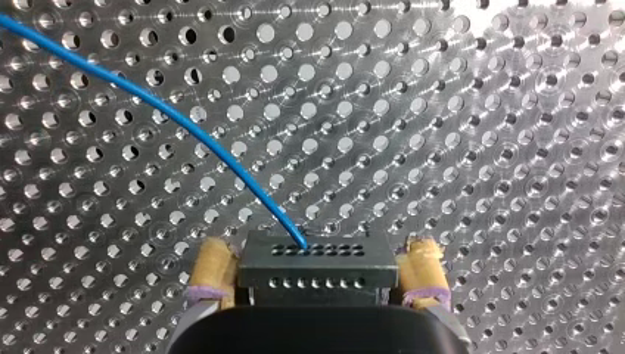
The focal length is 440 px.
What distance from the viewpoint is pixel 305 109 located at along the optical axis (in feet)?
0.800

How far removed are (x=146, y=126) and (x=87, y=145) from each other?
0.035 metres

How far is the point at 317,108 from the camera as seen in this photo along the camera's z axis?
24.4 cm

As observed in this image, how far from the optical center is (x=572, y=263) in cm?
28.2

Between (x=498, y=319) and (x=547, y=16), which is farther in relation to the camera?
(x=498, y=319)

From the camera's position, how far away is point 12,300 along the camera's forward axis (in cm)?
28.1

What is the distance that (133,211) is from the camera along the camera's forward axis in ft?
0.856

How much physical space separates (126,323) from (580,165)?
11.62 inches

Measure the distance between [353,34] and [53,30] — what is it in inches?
6.06

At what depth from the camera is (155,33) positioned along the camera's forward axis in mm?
231

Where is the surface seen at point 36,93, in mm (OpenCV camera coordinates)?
(-149, -51, 238)

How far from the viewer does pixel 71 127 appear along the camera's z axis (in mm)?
245

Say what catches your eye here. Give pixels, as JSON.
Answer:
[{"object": "black connector", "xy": [317, 266]}, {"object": "blue cable", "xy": [183, 124]}]

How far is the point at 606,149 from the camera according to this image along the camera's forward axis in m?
0.261

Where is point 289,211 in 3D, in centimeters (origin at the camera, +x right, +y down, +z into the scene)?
(-1.5, 1.3, 26.3)

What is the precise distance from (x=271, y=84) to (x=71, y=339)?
0.211 meters
